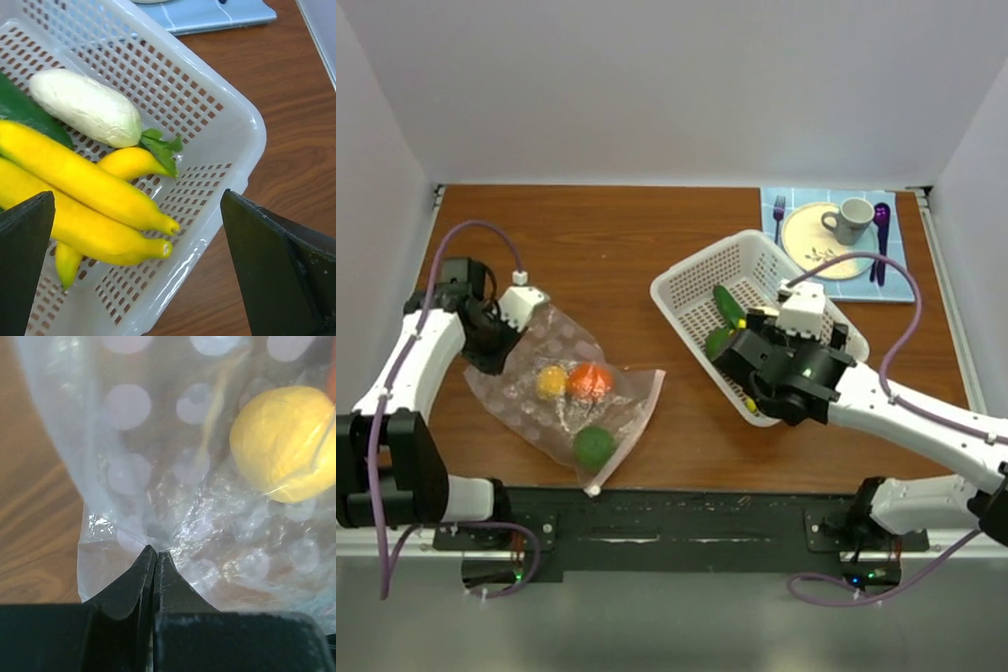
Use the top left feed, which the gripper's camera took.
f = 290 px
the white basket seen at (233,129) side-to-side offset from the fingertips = Right by 8.8 cm
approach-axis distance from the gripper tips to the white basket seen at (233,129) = 11.4 cm
